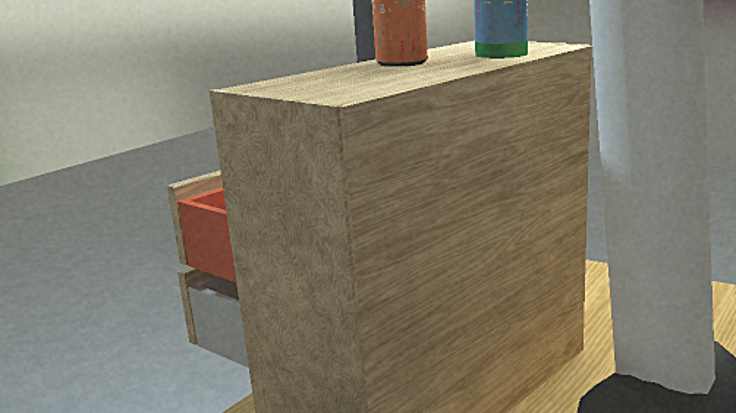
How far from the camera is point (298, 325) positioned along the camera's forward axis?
71.7 cm

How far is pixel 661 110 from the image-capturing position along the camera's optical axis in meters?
0.548

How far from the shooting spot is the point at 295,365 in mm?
738

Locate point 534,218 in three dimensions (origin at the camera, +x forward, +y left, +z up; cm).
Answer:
(84.7, -18.2, -1.4)

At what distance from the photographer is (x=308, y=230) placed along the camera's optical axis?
0.670 m

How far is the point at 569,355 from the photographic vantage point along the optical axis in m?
0.969

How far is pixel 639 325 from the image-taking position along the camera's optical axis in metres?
0.594

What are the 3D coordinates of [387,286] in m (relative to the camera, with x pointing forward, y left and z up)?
(0.680, -0.017, -0.070)

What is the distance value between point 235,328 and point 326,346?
15.2 cm

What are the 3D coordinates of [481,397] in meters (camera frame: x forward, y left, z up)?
(0.827, -0.121, -0.205)

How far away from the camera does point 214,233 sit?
79.0 cm

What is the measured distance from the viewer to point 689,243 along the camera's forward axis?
0.571 meters

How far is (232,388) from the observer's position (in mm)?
2638
